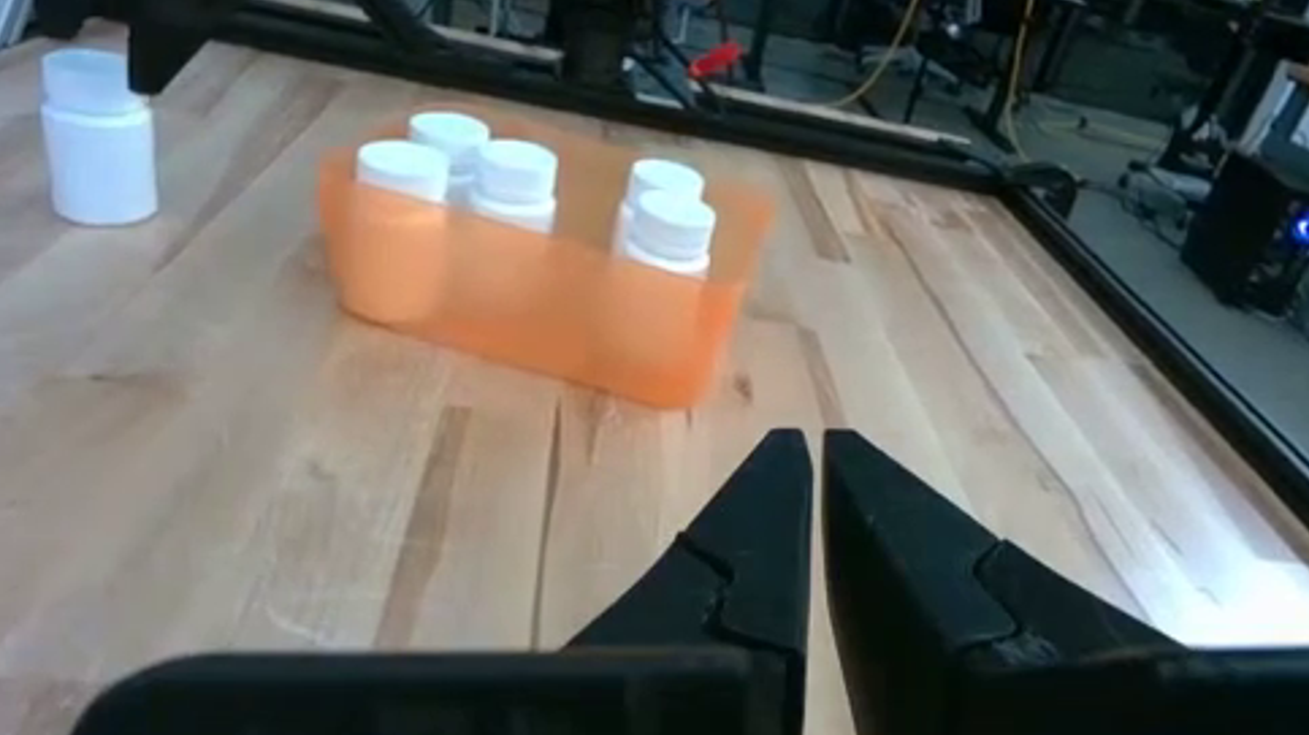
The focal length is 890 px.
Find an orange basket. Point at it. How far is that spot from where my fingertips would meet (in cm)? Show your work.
Where the fingertips would meet: pixel (830, 475), depth ~ 10.9 cm
Orange basket: pixel (527, 299), depth ~ 36.2 cm
Forward = object depth - fingertip depth = 36.2 - 10.9 = 25.3 cm
Right of the fingertips ~ -10.0 cm
Down from the fingertips ~ -2.9 cm
Distance = sqrt(forward**2 + right**2 + down**2) = sqrt(25.3**2 + (-10.0)**2 + (-2.9)**2) = 27.4 cm
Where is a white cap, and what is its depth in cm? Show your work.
Location: (402, 166)
Opposite edges: (358, 156), (447, 178)
Size in pixels = sqrt((447 - 358)**2 + (178 - 156)**2) = 92 px
Physical size ~ 3.5 cm
Distance from the camera = focal length * physical size / size in pixels = 890 * 3.5 / 92 = 33.9 cm
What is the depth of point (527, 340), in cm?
37.2
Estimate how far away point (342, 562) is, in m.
0.270
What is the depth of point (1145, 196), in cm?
383.6
